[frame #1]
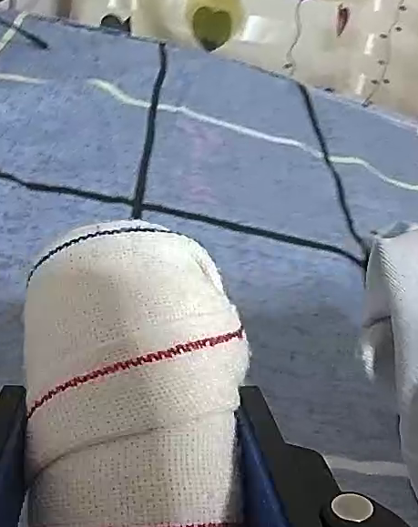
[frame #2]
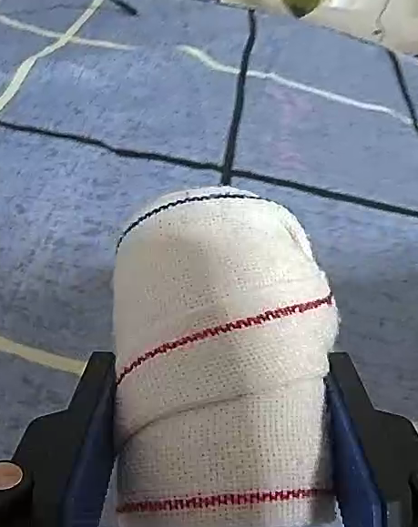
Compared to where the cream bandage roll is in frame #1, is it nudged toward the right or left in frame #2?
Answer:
right
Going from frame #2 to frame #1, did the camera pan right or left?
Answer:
right
